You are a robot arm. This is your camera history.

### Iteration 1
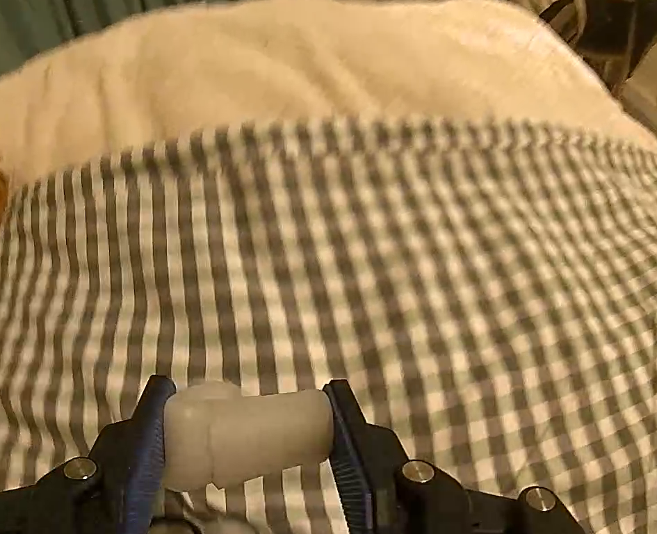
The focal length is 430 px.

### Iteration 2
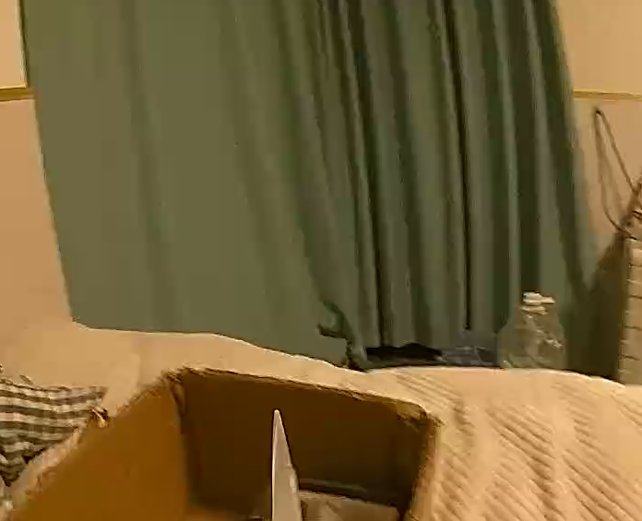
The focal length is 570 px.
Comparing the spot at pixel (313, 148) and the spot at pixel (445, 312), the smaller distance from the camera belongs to the spot at pixel (313, 148).
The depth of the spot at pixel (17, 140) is nine hundred seventeen millimetres.
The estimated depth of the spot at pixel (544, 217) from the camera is two thousand one hundred fifty-seven millimetres.
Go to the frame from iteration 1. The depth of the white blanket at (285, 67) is three hundred thirty-nine millimetres.
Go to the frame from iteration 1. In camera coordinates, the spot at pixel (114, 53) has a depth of three hundred seventy-nine millimetres.
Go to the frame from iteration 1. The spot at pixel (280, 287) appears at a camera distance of two hundred forty-eight millimetres.
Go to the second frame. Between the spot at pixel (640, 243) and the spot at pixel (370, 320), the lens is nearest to the spot at pixel (640, 243).
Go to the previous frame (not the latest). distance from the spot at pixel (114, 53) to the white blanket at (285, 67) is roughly two hundred three millimetres
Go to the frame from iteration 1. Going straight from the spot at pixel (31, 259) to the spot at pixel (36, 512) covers two hundred eighty-six millimetres.
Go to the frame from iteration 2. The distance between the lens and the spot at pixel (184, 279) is one thousand four hundred thirty-four millimetres.
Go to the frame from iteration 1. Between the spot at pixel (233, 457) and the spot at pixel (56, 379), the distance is one hundred seventy-five millimetres.
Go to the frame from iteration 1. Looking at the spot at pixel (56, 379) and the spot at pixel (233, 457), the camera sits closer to the spot at pixel (233, 457).
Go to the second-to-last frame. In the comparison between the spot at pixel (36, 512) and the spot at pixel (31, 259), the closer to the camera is the spot at pixel (36, 512).
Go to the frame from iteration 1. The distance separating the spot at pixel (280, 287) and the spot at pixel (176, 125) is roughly one hundred fifty-nine millimetres.
